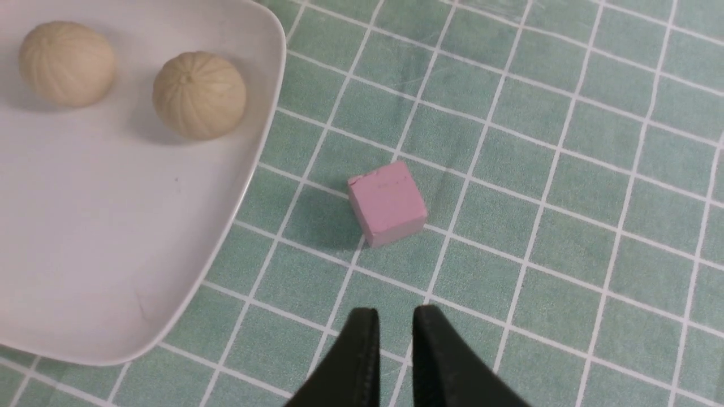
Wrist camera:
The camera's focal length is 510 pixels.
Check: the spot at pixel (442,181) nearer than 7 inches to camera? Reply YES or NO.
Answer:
NO
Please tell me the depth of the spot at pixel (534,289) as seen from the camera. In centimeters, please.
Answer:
31.4 centimeters, roughly.
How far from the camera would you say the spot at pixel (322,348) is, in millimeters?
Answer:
I'd estimate 302 millimeters.
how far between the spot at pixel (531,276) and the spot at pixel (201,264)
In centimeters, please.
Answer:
That's roughly 19.8 centimeters.
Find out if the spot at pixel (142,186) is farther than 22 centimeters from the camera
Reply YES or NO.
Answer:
YES
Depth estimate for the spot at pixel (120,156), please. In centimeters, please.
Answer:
About 32.2 centimeters.
